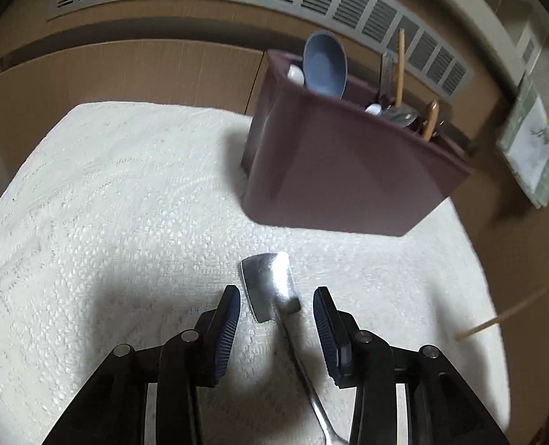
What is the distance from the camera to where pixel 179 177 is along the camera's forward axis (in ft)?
0.57

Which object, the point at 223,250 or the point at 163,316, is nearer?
the point at 163,316

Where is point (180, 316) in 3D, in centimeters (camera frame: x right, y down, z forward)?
(-5.2, 5.1, 11.4)

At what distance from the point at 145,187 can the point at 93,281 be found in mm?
82

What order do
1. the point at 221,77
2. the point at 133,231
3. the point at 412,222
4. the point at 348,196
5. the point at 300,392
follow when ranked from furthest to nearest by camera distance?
the point at 221,77, the point at 412,222, the point at 348,196, the point at 133,231, the point at 300,392

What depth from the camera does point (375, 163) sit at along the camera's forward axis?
131 mm

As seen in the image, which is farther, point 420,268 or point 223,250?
point 420,268

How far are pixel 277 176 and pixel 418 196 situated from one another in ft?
0.40

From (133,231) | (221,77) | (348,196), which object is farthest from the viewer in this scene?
(221,77)

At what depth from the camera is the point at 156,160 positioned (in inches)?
6.92

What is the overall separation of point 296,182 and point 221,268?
7.1cm

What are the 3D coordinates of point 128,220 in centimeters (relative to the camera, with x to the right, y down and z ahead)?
(-9.9, -0.2, 13.6)

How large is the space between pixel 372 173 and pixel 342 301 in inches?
3.52

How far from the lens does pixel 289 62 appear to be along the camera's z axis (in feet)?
0.44

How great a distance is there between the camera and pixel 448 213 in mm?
295

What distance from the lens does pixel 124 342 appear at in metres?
0.09

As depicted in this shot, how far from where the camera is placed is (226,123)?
0.794ft

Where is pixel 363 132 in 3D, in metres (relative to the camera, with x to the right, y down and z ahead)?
(0.047, -0.049, 0.112)

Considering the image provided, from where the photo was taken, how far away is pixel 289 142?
118 mm

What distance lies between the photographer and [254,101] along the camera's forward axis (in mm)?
257

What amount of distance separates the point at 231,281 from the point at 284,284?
3.3 cm

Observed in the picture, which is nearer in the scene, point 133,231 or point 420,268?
point 133,231

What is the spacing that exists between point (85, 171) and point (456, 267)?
0.41m
